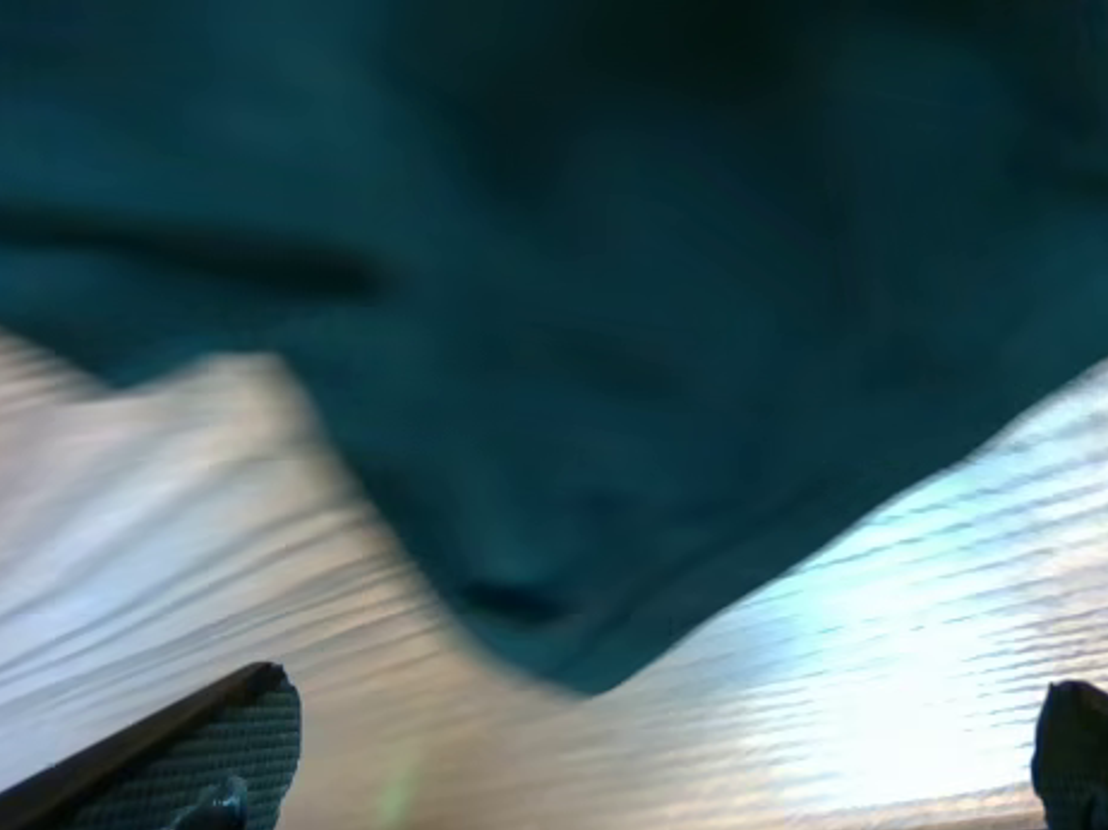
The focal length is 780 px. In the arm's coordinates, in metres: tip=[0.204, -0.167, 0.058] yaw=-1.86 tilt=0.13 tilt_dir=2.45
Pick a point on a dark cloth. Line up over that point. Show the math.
Dark cloth: at (665, 260)
Where the gripper would land: (686, 415)
Offset right in the image ~ -0.004 m
Offset up in the image ~ 0.032 m
Image right, in the arm's axes = (cos(yaw), sin(yaw)) = (cos(-1.86), sin(-1.86)) = (-0.285, -0.958)
Image up, in the arm's axes = (-sin(yaw), cos(yaw)) = (0.958, -0.285)
Move = offset right * image right + offset up * image up = -0.004 * (-0.285, -0.958) + 0.032 * (0.958, -0.285) = (0.032, -0.005) m
New position = tip + move = (0.204, -0.167) + (0.032, -0.005) = (0.236, -0.172) m
Length of the move = sqrt(0.032**2 + (-0.005)**2) = 0.032 m
Lined up before the move (within 0.02 m)? 0.032 >= 0.02, so no
